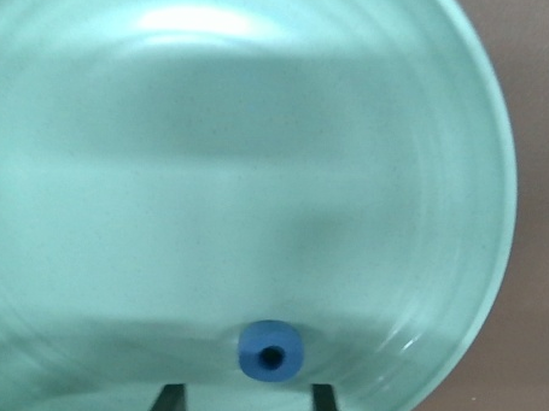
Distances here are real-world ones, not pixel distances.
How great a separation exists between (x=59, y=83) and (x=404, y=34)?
102 millimetres

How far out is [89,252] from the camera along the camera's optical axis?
0.164 meters

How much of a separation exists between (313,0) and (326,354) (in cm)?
12.3

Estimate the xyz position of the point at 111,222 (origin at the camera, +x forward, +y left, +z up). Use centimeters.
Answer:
(16.1, 5.6, -0.6)

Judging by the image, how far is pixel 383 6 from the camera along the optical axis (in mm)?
127

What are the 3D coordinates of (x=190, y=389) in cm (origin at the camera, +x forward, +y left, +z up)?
(18.2, 3.4, -7.4)

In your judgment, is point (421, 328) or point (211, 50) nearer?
point (211, 50)

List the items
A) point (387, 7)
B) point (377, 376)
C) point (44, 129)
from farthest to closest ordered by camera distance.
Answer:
point (377, 376)
point (44, 129)
point (387, 7)

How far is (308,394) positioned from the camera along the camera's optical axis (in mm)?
178

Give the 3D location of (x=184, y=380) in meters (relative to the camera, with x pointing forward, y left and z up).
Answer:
(0.182, 0.036, -0.070)

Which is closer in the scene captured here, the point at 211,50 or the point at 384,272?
the point at 211,50

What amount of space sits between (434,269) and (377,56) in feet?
0.237

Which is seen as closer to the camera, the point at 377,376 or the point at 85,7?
the point at 85,7

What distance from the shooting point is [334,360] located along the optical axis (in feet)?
0.579

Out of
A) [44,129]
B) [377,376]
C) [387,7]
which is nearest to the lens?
[387,7]

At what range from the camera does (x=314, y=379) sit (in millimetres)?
178

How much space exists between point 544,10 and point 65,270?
0.584 ft

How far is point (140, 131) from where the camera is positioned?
15.0cm

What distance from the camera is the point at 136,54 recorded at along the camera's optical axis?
0.464 ft

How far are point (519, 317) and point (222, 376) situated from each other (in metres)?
0.120

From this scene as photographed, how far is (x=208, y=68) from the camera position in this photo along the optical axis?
0.143 m

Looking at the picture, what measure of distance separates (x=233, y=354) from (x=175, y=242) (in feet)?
0.169

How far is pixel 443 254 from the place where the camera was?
15.5cm
